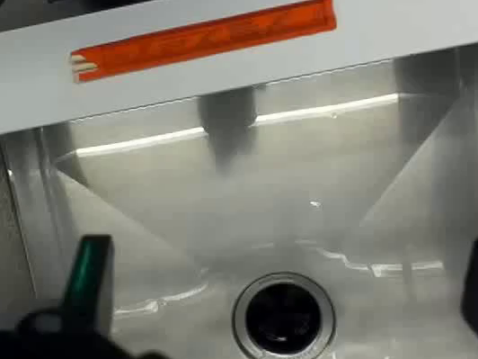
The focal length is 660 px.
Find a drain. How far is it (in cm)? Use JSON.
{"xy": [284, 319], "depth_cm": 76.9}
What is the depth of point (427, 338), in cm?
74.9
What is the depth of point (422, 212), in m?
0.72
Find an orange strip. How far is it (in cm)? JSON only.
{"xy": [203, 38], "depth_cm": 55.2}
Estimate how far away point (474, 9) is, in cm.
53.0
